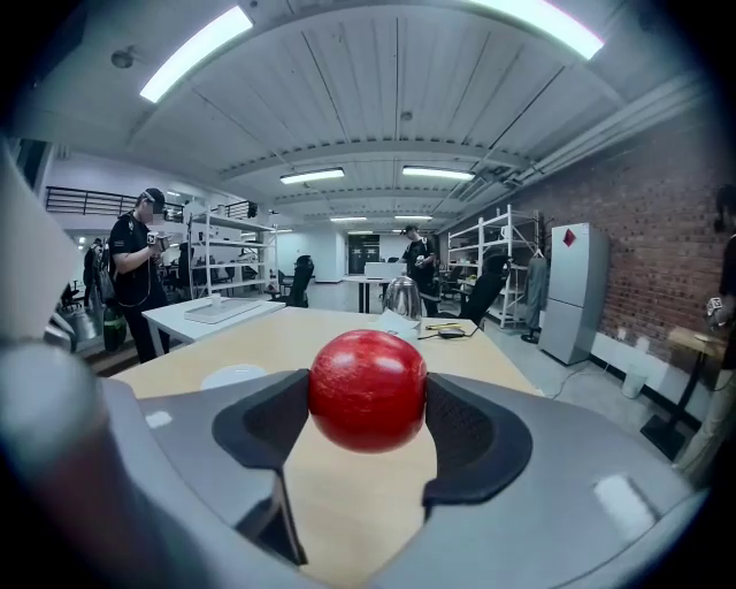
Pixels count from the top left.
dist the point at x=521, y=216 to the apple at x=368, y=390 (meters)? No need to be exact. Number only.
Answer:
3.48
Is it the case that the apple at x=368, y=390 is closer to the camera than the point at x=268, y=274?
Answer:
Yep
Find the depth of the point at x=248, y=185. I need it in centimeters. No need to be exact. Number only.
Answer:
327
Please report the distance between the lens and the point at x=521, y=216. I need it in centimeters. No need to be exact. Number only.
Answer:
217
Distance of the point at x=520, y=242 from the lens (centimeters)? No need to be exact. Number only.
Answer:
223
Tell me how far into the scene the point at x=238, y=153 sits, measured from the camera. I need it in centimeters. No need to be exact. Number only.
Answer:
203
